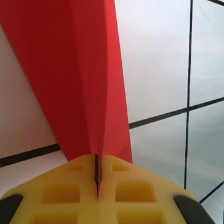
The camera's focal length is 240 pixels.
- How far left or right, up or down, and forward or back must the fingertips move to reach the paper plane seen at [65, 46]? Report lengths in cm.
- left 1.6 cm; up 3.3 cm; forward 4.5 cm
